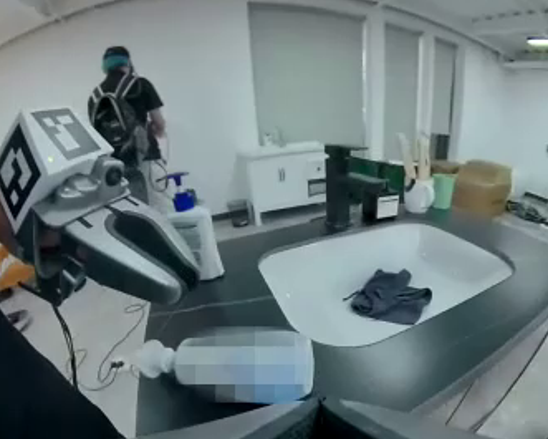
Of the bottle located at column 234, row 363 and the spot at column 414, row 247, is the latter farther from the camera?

yes

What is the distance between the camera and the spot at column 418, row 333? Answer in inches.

9.0 inches

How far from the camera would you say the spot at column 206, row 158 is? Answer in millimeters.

2909 millimeters

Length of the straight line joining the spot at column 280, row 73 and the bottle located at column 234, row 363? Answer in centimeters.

338.0 centimeters

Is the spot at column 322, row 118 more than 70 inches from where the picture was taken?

yes

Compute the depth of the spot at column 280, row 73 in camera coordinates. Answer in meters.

2.981 meters

